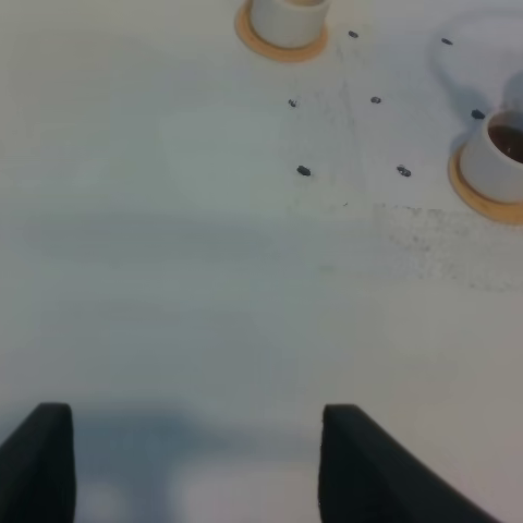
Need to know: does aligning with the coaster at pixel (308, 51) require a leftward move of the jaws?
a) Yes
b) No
b
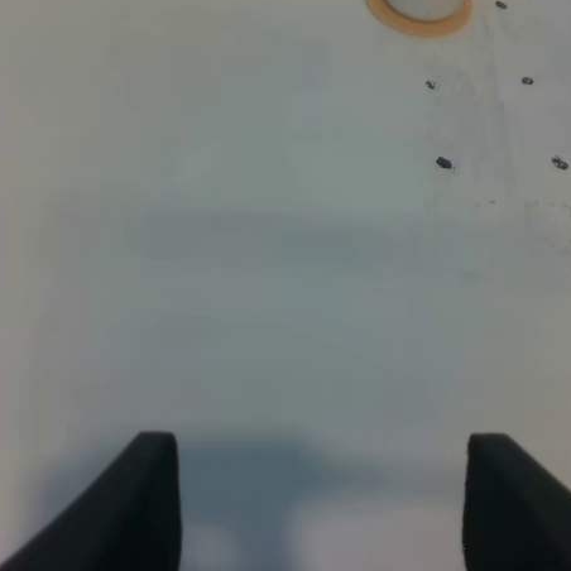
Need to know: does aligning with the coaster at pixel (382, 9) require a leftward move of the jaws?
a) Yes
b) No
b
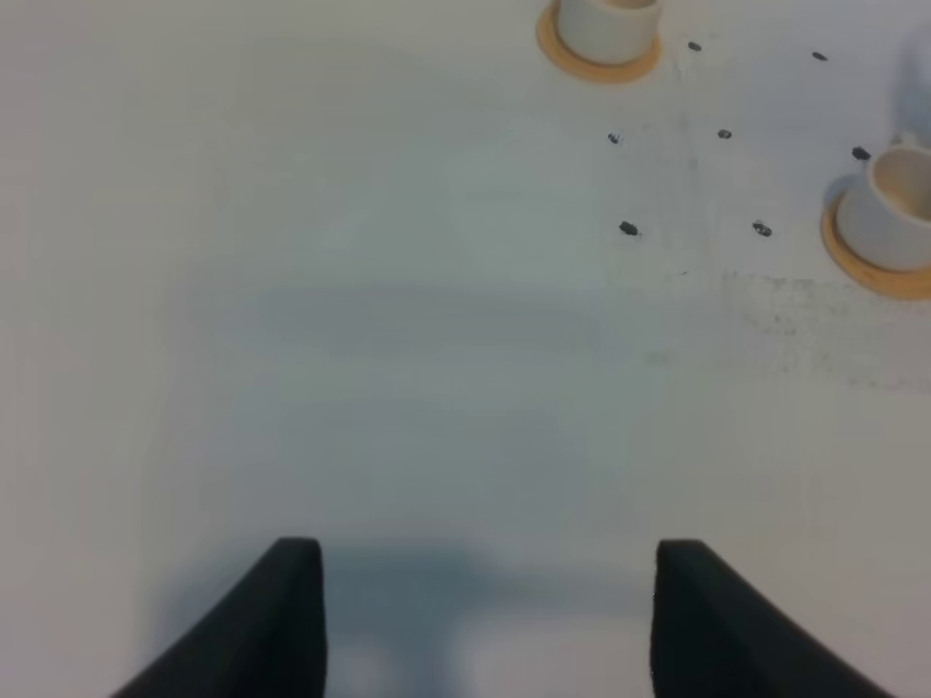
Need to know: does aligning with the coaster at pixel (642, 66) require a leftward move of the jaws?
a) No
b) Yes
a
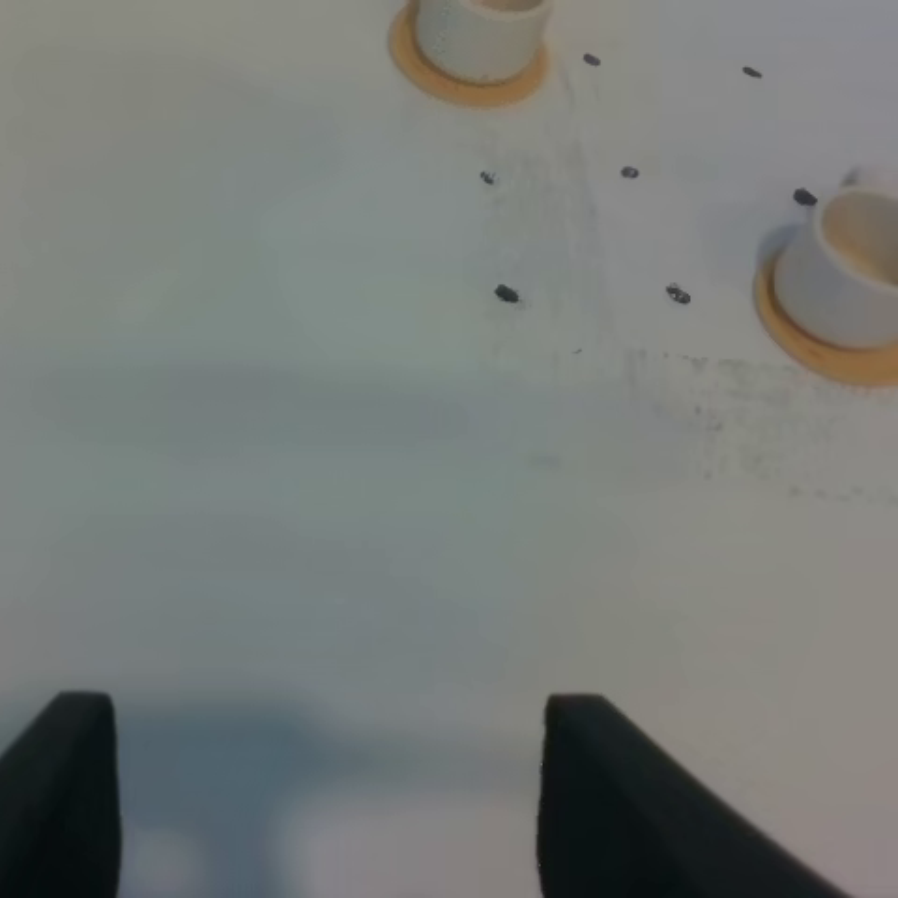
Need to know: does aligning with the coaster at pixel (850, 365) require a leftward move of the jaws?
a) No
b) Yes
a
